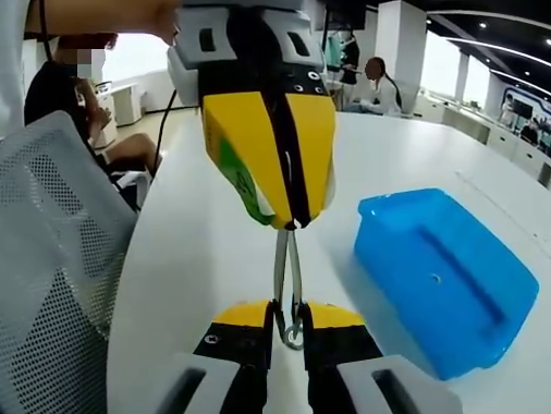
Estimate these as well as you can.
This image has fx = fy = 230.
the point at (x=387, y=46) camera range = 305 centimeters
the point at (x=476, y=285) camera range = 15 centimeters
the point at (x=402, y=368) camera range = 5 centimeters
the point at (x=481, y=259) camera range = 15 centimeters
the point at (x=345, y=199) camera range = 28 centimeters
